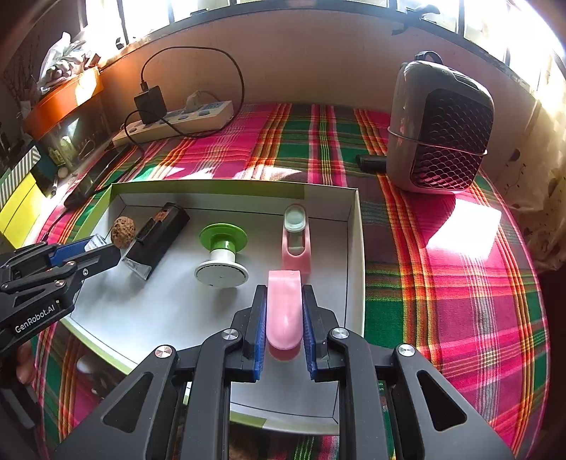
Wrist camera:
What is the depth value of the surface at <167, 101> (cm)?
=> 36.9 centimetres, roughly.
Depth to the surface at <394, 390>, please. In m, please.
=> 0.055 metres from the camera.
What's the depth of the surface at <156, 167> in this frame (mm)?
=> Approximately 244 millimetres.
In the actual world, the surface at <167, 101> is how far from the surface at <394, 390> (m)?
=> Roughly 0.562 metres.
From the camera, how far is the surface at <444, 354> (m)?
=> Depth: 0.101 metres.
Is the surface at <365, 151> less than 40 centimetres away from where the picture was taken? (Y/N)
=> Y
